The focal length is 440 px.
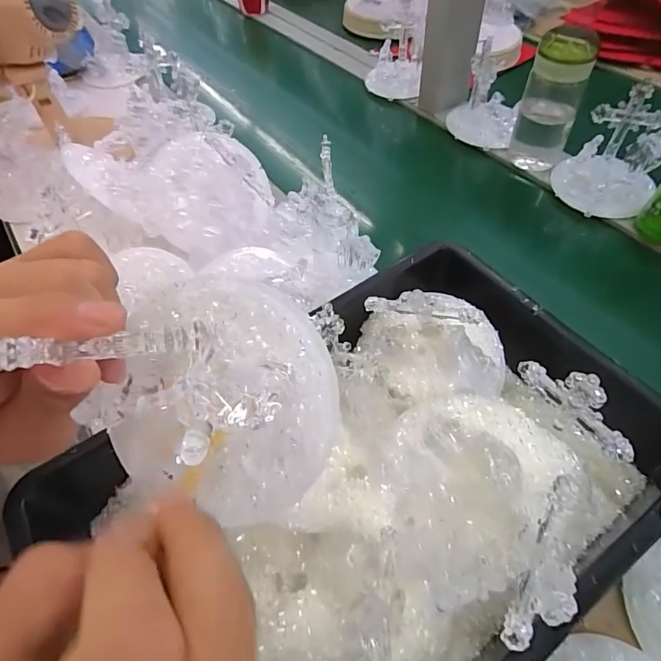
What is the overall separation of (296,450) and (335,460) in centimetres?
12.4

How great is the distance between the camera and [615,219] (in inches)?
21.99

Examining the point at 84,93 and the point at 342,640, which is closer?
the point at 342,640

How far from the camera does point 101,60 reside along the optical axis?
2.806 ft

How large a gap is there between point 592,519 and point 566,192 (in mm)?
449

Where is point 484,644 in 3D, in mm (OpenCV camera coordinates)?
(101, 205, 291)

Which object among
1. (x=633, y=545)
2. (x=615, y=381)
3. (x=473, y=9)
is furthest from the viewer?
(x=473, y=9)

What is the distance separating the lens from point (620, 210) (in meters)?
0.560

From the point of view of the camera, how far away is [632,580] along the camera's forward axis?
12.71 inches

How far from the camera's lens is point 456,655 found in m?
0.286

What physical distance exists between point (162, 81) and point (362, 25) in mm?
479

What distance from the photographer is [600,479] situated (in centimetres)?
33.9

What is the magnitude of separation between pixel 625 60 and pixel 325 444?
3.205 ft

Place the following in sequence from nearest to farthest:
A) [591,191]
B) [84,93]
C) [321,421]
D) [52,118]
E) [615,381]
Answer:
1. [321,421]
2. [615,381]
3. [591,191]
4. [52,118]
5. [84,93]

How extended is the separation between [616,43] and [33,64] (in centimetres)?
97.4

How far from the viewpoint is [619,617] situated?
31.6 centimetres

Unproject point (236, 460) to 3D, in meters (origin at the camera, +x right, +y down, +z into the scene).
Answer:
(-0.047, 0.065, 0.226)

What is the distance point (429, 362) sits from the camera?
379 millimetres

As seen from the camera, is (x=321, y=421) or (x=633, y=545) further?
(x=633, y=545)

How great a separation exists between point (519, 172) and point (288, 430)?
58.7 centimetres

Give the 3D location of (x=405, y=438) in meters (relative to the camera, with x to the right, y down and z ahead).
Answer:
(0.053, 0.075, 0.310)

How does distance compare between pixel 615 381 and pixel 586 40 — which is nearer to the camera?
pixel 615 381

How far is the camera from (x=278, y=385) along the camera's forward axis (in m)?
0.221
